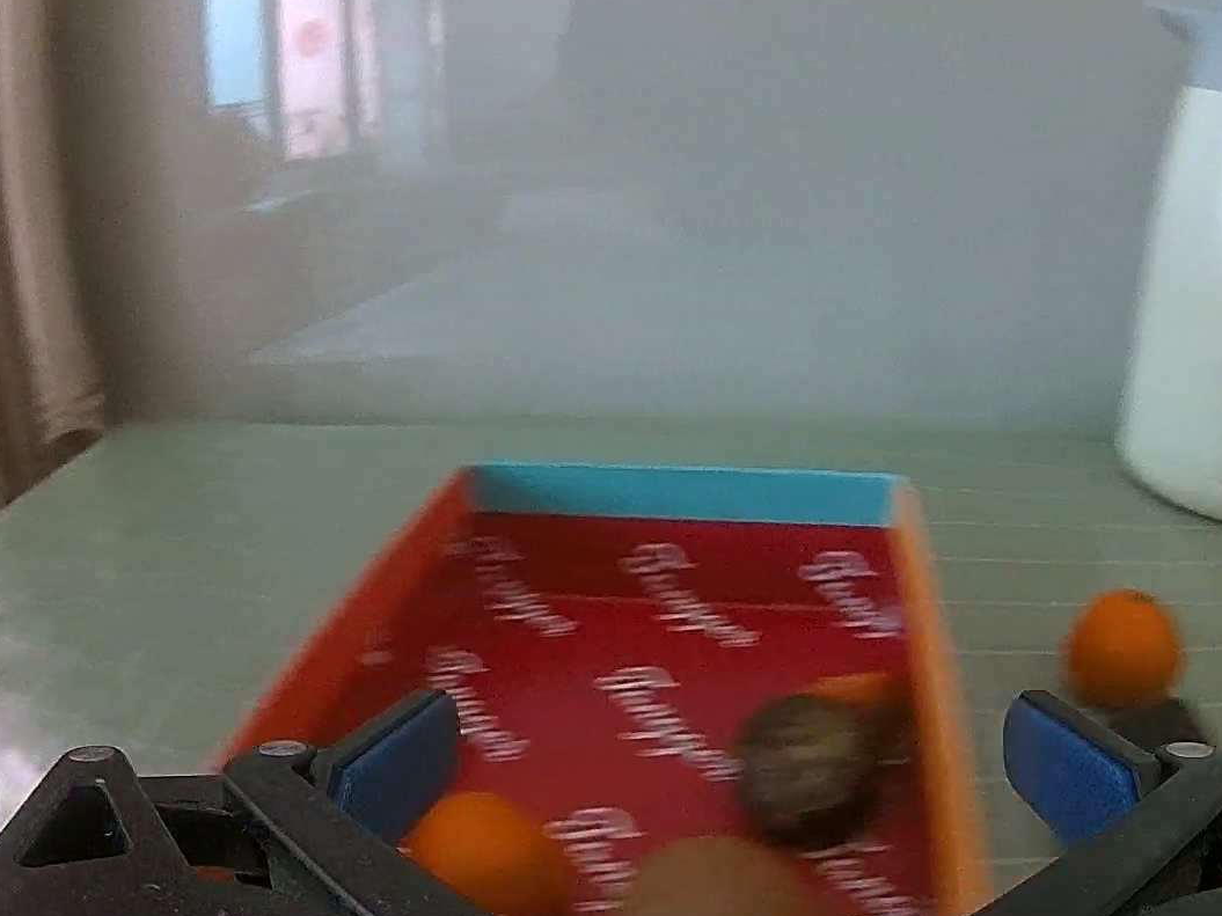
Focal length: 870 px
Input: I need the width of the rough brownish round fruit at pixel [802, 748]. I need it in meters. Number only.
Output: 0.037
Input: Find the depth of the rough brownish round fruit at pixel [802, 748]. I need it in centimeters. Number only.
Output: 22.3
